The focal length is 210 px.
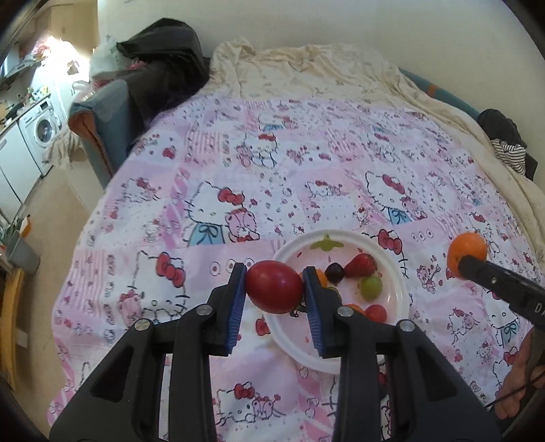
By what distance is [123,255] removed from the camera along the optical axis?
9.05 inches

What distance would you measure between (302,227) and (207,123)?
0.370 metres

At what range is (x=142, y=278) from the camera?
22.2 cm

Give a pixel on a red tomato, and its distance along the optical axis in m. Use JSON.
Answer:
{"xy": [274, 286], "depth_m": 0.103}

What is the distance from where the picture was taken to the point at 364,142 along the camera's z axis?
1.582ft

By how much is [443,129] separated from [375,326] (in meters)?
0.996

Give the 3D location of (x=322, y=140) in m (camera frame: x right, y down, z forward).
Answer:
(0.117, -0.187, 0.476)

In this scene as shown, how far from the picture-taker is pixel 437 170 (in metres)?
0.440

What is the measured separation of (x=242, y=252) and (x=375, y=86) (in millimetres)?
1230

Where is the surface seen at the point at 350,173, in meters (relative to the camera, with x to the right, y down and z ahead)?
(0.158, -0.092, 0.406)

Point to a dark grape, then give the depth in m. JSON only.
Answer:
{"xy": [333, 272], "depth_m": 0.266}

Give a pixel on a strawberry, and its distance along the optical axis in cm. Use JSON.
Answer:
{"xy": [361, 265], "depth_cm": 26.1}

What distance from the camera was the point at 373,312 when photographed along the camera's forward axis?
22.0cm

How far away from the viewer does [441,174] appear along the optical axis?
0.430m

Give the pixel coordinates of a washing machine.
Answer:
(42, 131)

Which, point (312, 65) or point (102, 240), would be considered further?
point (312, 65)

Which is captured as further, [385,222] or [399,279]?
[385,222]

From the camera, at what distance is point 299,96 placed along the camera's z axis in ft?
2.406

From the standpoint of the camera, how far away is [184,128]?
408mm

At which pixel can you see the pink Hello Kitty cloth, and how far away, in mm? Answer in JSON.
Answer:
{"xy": [306, 176], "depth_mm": 394}

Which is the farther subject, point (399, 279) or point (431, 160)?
point (431, 160)

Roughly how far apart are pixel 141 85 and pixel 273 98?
1.626 feet

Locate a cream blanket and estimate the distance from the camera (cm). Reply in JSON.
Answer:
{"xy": [323, 74], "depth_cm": 98.9}
